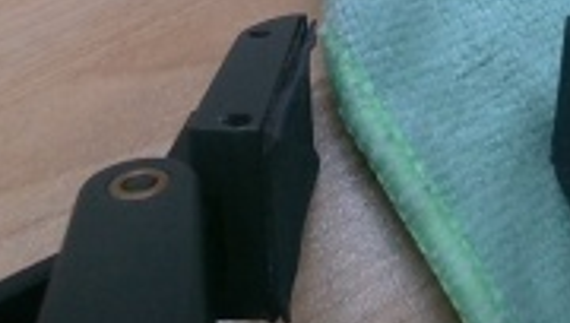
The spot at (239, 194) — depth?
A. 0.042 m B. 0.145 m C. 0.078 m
C
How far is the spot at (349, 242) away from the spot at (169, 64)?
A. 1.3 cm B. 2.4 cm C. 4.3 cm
C
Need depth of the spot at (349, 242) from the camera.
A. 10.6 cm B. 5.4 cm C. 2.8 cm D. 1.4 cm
A
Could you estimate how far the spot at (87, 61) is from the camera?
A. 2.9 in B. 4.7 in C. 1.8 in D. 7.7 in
B
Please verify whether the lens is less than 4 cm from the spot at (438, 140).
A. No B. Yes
A
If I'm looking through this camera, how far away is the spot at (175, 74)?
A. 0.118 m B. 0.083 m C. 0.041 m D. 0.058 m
A
